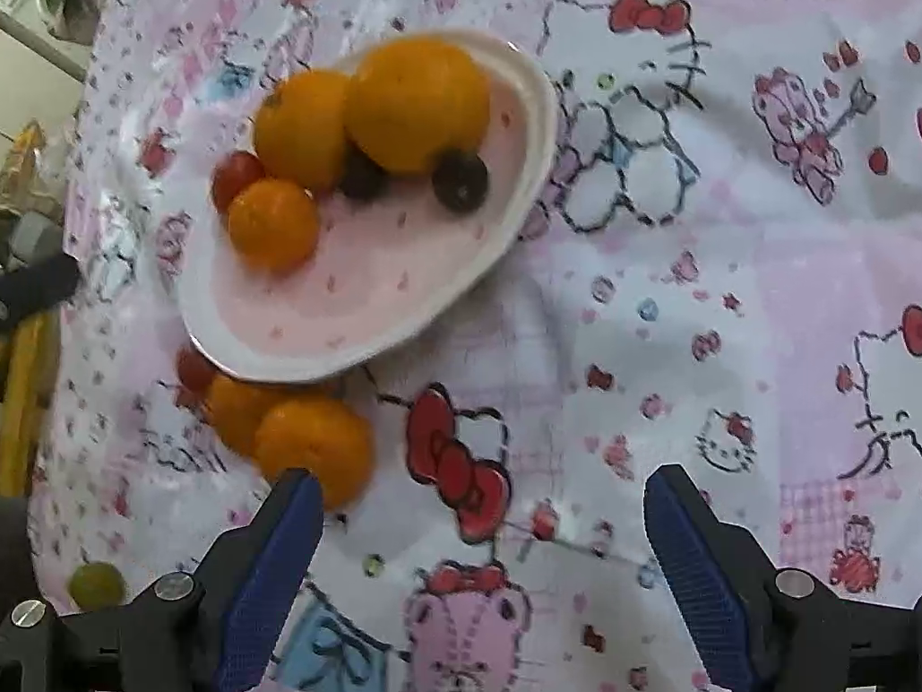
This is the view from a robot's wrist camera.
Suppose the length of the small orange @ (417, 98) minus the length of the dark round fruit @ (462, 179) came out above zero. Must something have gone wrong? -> no
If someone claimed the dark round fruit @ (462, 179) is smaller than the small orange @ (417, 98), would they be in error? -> no
